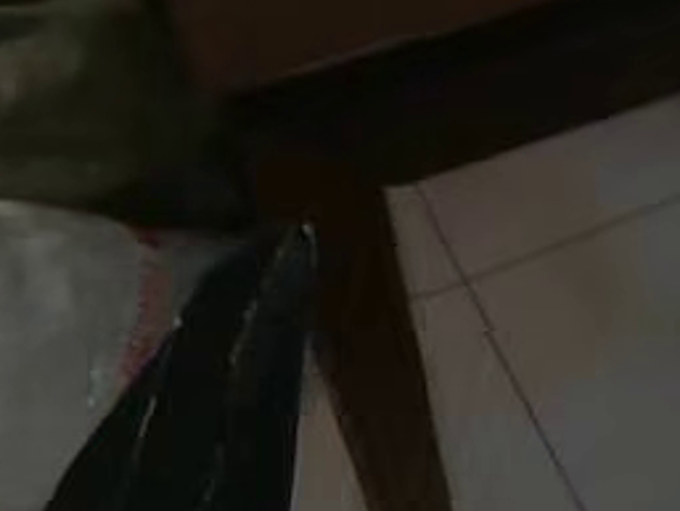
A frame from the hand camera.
the surface at <546, 123> depth from viewpoint: 34.6cm.
viewer distance to the surface at <234, 430>: 8.2cm.
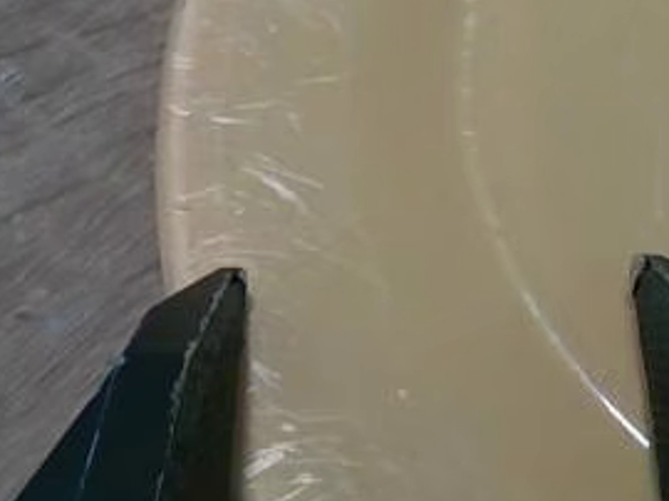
the surface at <219, 266> depth from viewpoint: 10.6cm.
viewer distance to the surface at <261, 400>: 10.0cm.
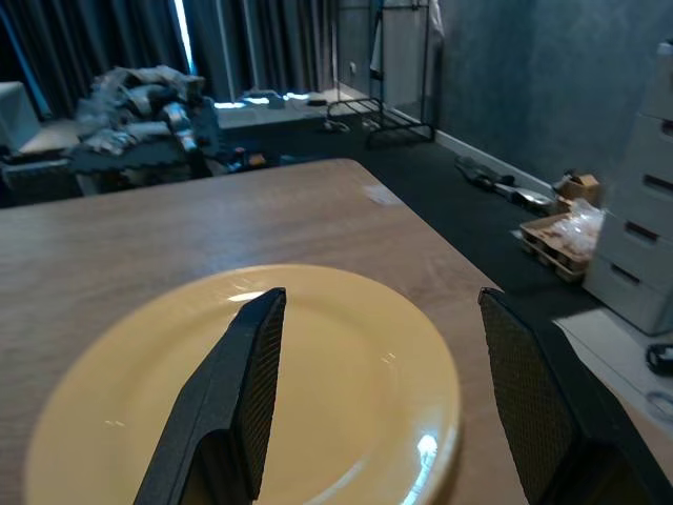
the surface at <349, 260> depth from viewpoint: 32.8cm.
viewer distance to the surface at <423, 285>: 29.2cm.
